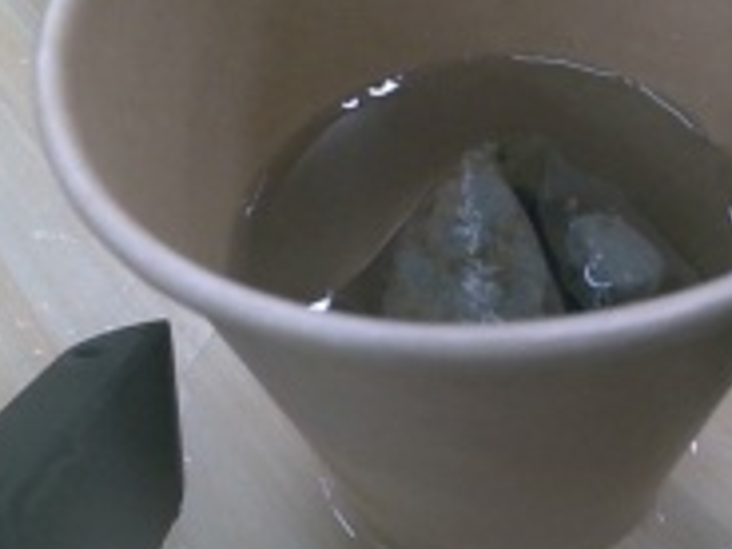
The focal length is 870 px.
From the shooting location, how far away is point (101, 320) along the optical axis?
6.38 inches

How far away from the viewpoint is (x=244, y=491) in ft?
0.45

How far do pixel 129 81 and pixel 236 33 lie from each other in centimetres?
1.9

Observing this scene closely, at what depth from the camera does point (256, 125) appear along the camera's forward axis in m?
0.10

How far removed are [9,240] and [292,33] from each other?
0.317 ft

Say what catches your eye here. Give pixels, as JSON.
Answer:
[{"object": "soaked tea bag", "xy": [507, 240]}]

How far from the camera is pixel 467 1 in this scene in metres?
0.10

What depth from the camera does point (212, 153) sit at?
0.330ft

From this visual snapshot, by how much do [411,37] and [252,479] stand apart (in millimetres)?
76

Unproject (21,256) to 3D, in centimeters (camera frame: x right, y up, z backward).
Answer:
(-6.8, 0.3, -17.4)

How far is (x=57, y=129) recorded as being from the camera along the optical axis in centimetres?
6.8

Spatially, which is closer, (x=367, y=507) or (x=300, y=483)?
(x=367, y=507)

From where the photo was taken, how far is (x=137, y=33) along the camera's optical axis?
0.285 feet

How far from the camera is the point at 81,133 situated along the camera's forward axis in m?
0.07

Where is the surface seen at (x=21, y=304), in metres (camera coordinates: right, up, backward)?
(-0.065, -0.006, -0.167)

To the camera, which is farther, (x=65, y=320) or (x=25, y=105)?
(x=25, y=105)

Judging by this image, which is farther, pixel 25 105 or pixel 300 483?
pixel 25 105
